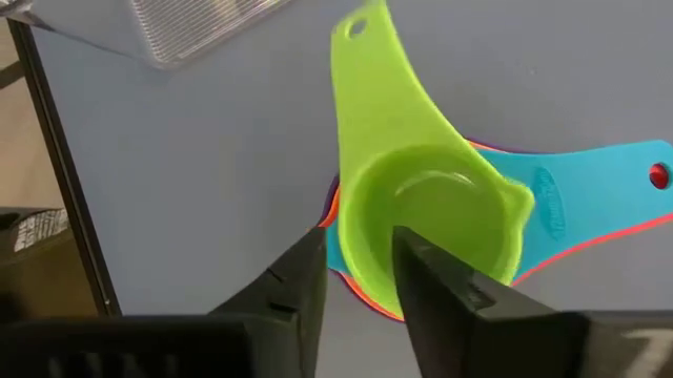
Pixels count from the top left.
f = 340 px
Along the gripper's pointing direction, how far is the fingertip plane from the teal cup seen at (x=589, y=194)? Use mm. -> Looks like 16 millimeters.
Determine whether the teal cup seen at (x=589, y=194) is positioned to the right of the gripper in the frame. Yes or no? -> yes
